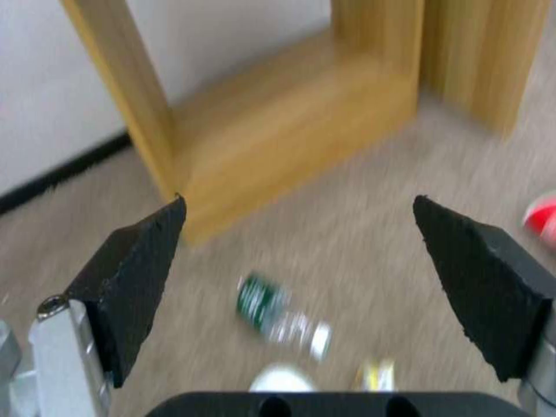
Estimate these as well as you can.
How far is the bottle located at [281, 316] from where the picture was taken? Approximately 0.447 m.
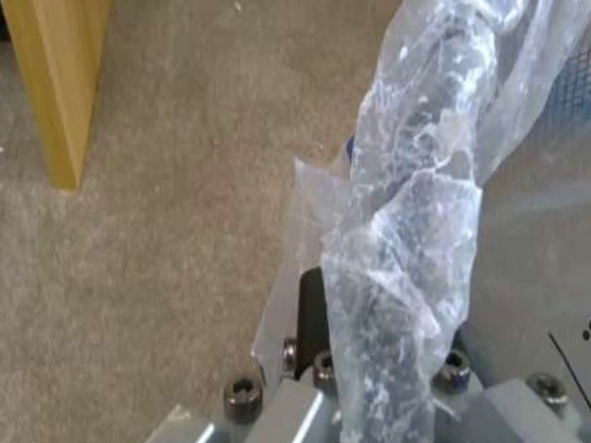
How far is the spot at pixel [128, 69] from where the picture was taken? Approximately 0.582 m.
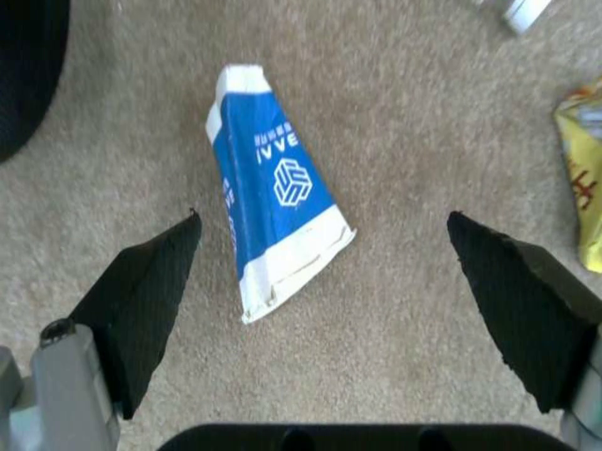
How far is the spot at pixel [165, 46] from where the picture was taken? Approximately 0.257 m.
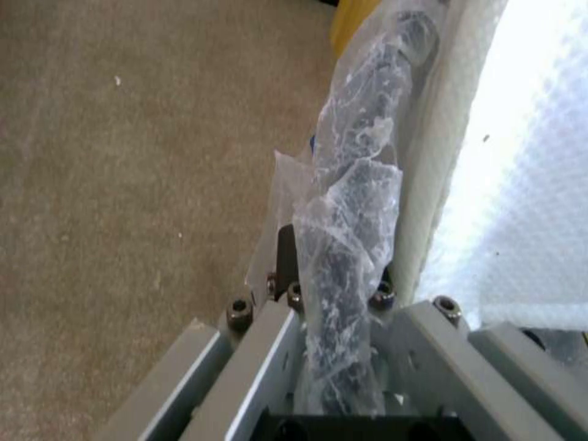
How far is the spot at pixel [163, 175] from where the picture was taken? Approximately 0.441 m.
